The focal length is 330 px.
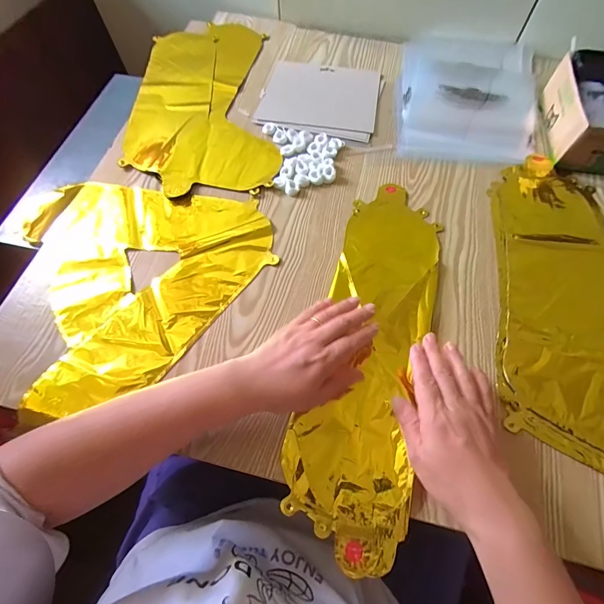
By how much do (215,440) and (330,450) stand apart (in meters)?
0.12

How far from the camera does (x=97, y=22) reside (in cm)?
96.1

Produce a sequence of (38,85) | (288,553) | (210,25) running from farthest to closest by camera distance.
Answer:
(38,85) > (210,25) > (288,553)

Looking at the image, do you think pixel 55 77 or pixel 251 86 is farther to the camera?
pixel 55 77

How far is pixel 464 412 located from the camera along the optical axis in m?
0.29

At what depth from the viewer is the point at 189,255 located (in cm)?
44.6

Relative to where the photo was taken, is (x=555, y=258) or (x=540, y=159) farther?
(x=540, y=159)

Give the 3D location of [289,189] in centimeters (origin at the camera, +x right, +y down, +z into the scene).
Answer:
(-1.8, -16.4, 48.8)

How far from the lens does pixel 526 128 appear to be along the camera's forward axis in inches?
21.64

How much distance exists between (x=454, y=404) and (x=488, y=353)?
0.396ft

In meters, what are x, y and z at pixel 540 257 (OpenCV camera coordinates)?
(0.310, -0.059, 0.434)

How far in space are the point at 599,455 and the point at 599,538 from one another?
0.242ft

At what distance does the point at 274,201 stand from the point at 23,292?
0.35 metres

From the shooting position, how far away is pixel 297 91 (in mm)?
603

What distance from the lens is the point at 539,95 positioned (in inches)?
23.20

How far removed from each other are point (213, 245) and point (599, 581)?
100.7 centimetres

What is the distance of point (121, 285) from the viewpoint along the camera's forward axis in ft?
1.40

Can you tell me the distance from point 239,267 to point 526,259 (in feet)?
1.23

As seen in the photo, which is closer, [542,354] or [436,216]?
[542,354]

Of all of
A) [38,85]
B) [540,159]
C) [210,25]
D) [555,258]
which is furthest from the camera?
[38,85]

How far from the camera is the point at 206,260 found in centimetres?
44.1

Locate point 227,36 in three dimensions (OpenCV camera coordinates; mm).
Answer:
(-150, -537, 674)

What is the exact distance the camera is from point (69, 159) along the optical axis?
1.825 ft
